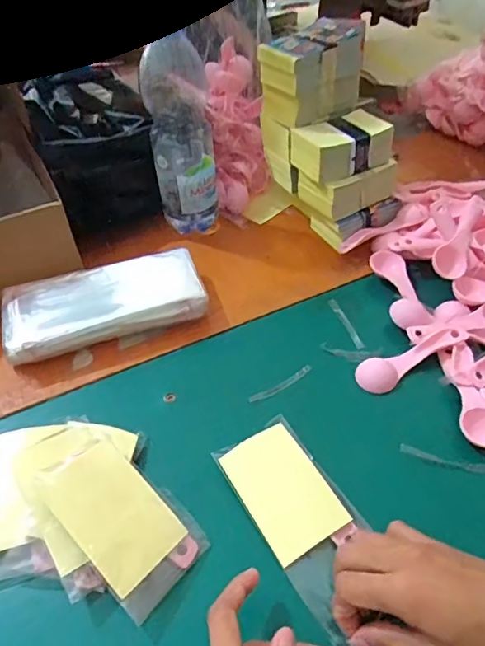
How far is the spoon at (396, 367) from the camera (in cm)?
47.0
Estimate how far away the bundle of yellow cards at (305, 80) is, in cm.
55.9
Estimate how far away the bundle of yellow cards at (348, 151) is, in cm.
55.9
